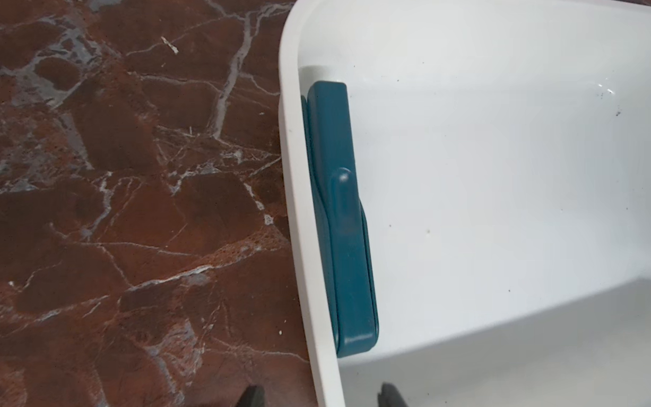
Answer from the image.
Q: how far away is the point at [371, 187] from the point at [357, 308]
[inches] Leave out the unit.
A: 3.2
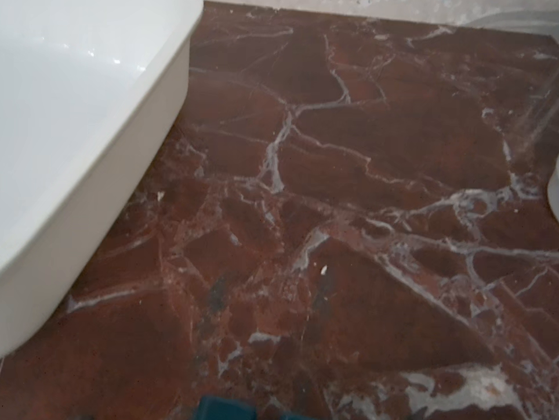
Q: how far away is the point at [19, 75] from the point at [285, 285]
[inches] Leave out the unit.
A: 9.3
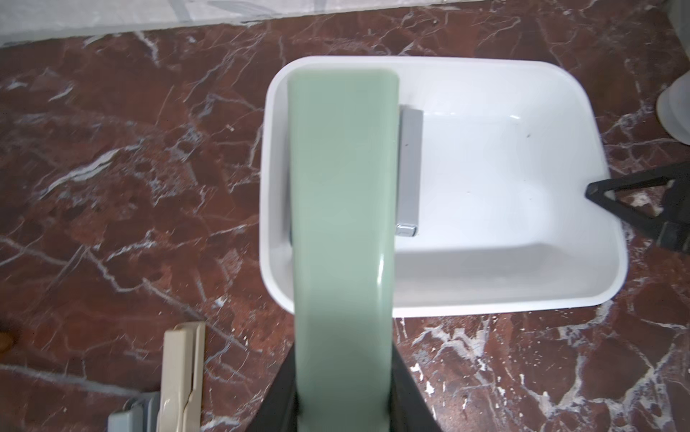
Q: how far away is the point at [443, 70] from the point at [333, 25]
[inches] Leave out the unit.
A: 7.4
